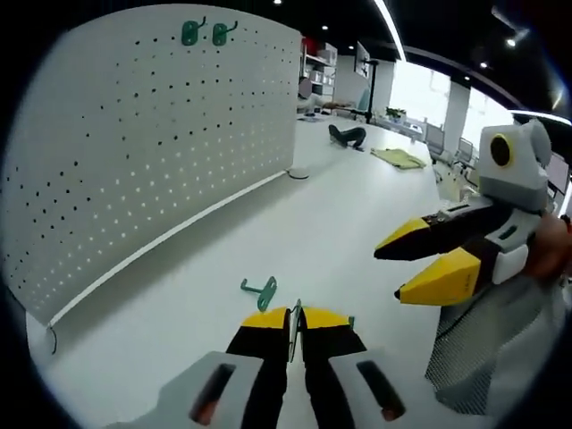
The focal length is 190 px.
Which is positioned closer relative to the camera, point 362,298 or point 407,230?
point 407,230

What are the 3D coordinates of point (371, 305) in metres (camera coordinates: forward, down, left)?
(0.205, 0.109, -0.101)

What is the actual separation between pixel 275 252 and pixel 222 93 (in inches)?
10.43

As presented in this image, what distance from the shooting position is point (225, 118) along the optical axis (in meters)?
0.27

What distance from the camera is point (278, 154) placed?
0.43 metres

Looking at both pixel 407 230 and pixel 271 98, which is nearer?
pixel 407 230

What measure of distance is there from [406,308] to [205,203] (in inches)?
14.27

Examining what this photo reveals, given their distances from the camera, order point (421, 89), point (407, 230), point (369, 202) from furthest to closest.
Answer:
point (421, 89)
point (369, 202)
point (407, 230)

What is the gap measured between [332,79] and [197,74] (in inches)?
187.18

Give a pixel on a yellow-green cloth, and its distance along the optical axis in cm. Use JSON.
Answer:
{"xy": [398, 158], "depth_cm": 68.4}

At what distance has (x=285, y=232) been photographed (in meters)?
0.30

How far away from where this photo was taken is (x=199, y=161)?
27.1 cm

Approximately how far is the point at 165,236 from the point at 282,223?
0.683ft

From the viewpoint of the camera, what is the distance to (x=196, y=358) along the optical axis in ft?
0.46

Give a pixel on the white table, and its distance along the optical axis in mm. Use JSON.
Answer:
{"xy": [340, 214], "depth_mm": 350}

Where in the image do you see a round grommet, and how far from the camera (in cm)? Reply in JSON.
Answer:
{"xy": [299, 174], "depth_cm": 47.4}

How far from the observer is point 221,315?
18.5cm

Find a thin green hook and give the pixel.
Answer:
[296, 310]

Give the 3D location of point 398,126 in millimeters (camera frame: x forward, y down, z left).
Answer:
(2504, -1535, -1788)

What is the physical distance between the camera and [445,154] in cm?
247.4

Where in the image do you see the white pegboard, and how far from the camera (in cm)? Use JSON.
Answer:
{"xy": [161, 134], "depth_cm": 19.6}

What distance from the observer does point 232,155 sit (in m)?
0.32
